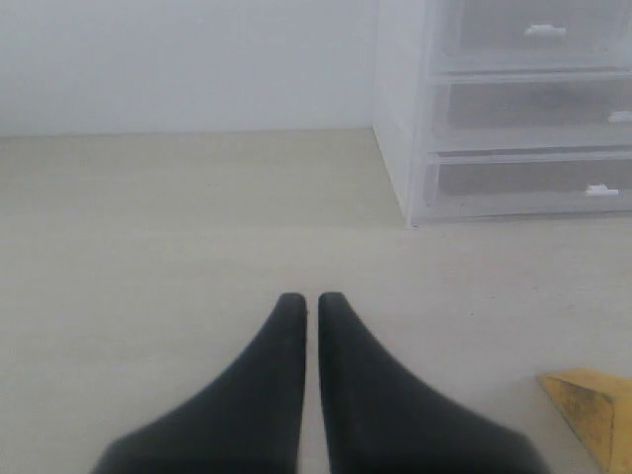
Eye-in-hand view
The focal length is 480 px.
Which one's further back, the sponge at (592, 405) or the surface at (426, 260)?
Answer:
surface at (426, 260)
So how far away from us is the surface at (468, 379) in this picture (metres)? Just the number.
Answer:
0.324
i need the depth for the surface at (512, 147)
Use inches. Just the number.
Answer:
17.3
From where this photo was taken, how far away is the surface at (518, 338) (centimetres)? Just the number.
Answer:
35.3
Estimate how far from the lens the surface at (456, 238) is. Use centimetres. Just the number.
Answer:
45.9
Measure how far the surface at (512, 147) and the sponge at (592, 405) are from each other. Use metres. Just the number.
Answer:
0.236
